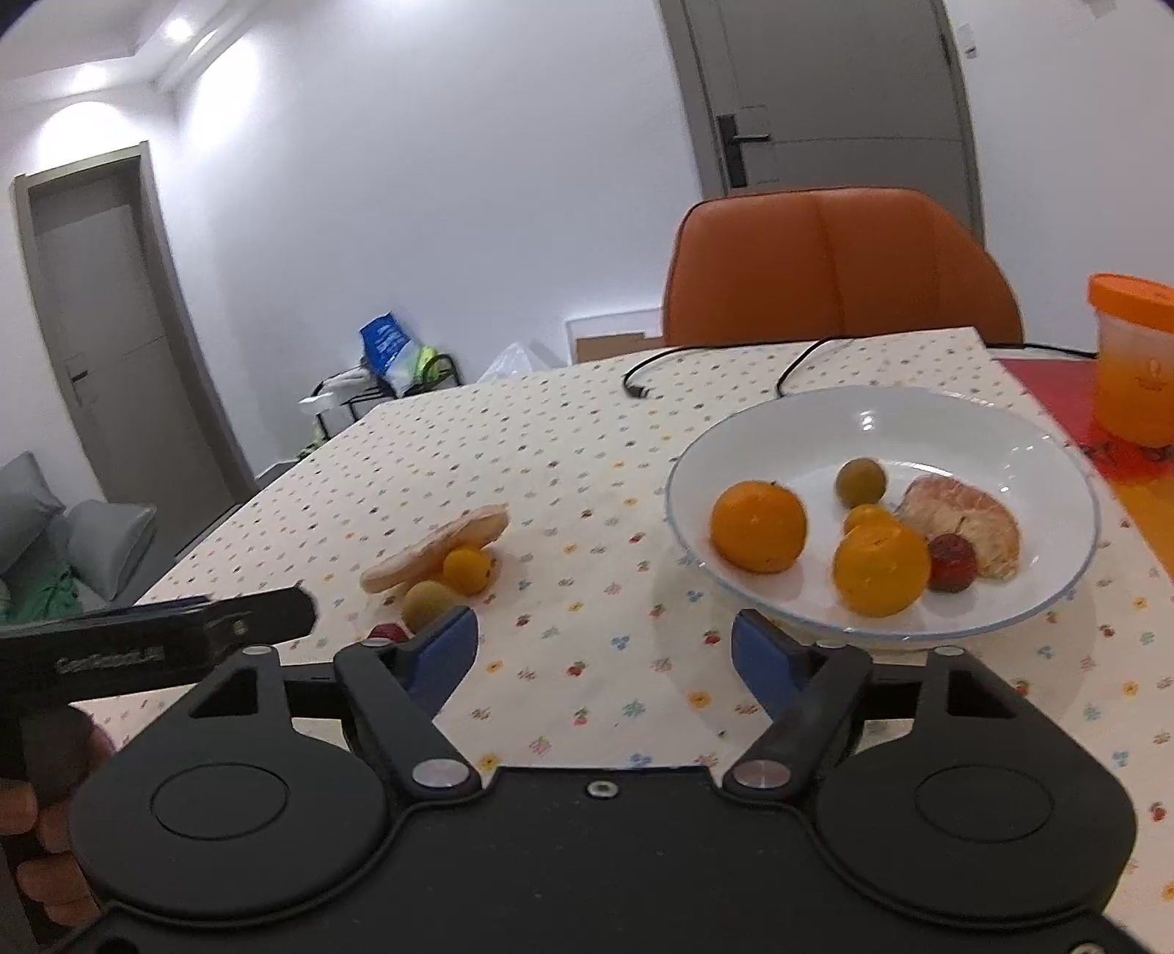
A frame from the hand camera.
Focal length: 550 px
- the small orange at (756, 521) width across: 0.041 m
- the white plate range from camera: 0.295 m
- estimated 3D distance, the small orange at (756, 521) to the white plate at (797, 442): 0.100 m
